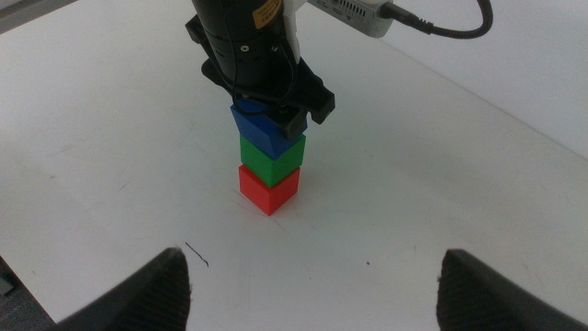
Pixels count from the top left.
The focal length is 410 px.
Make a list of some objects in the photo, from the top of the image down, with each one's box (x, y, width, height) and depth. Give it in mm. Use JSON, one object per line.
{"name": "green cube", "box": [240, 135, 66, 53], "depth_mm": 428}
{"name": "red cube", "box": [239, 165, 61, 51], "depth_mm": 467}

